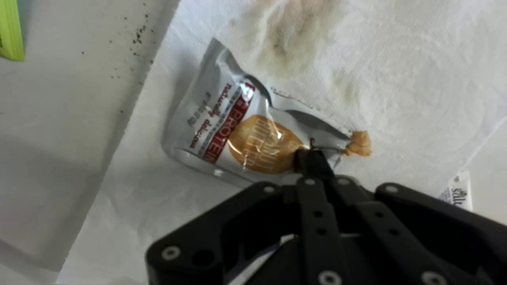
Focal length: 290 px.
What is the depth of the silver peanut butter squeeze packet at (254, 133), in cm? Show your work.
Actual span ≈ 5.4 cm
Endpoints: (226, 180), (279, 93)
Span in pixels = √((279 - 226)² + (180 - 93)²) = 102 px
Distance from the camera = focal length × actual span / span in pixels = 290 × 5.4 / 102 = 15.4 cm
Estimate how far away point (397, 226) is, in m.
0.092
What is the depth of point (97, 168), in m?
0.177
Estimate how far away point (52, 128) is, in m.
0.171
